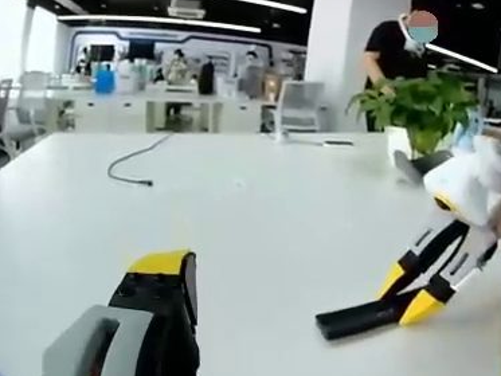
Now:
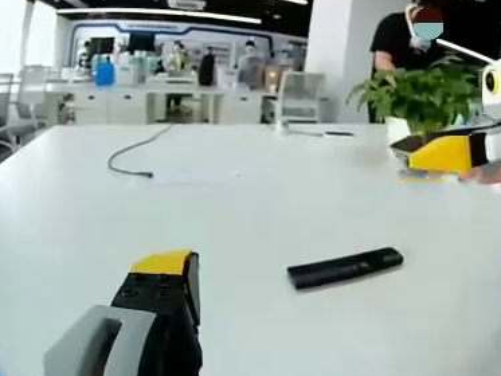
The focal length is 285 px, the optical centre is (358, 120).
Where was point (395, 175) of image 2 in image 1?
[394, 183]
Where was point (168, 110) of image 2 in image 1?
[168, 119]
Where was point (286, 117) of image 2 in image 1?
[286, 126]
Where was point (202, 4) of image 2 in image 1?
[201, 13]
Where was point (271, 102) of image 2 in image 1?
[271, 111]
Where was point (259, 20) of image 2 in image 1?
[259, 29]
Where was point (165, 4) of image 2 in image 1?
[165, 13]
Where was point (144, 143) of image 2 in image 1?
[144, 151]
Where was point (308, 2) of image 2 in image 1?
[307, 10]
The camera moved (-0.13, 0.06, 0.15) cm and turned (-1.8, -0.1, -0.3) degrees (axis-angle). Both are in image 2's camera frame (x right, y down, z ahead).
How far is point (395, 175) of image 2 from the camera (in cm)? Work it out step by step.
Match in image 1: (394, 183)
Lens distortion: small
With the camera's turn undone = (394, 183) rotated by (1.8, 0.1, 0.3) degrees = (394, 174)
Shift in x = 394 − 395 = -1 px, too small to triangulate
Estimated depth ≈ 72.9 cm
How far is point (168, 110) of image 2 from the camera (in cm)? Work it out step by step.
Match in image 1: (168, 119)
Lens distortion: too large to triangulate
Estimated depth ≈ 327.7 cm
